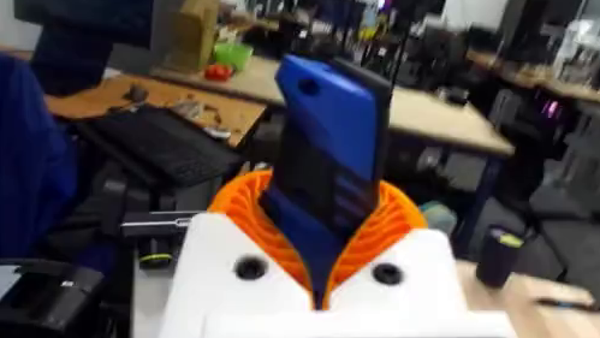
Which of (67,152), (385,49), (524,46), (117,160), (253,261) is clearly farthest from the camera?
(524,46)

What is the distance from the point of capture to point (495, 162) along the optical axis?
1949 mm

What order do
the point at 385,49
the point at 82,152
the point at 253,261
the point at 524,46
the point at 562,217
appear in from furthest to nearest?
the point at 524,46 > the point at 385,49 > the point at 562,217 > the point at 82,152 > the point at 253,261

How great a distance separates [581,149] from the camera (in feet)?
11.877

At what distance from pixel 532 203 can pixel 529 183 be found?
14.4 centimetres

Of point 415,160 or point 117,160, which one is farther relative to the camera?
point 415,160

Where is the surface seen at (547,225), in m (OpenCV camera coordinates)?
(1.690, 0.385, 2.988)

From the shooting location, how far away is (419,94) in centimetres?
259.5

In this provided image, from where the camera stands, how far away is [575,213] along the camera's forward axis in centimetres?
226.8

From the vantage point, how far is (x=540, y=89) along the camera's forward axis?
159.66 inches

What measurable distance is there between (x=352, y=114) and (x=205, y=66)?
7.091 ft

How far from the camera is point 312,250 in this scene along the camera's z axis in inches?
6.13

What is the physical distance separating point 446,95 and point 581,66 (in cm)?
248.1

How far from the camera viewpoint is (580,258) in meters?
2.665

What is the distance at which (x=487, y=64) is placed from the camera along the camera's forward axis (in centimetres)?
446.3

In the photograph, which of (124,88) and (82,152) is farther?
(124,88)

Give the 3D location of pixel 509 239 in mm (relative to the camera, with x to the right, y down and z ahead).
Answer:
(382, 129, 803)

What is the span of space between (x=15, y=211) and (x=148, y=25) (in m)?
0.773

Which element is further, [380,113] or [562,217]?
[562,217]

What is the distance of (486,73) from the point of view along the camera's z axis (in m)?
4.600

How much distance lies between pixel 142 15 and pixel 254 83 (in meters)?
0.626

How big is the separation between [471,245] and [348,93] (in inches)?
91.52

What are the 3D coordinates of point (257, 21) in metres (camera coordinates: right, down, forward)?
(-0.360, -1.272, 3.717)
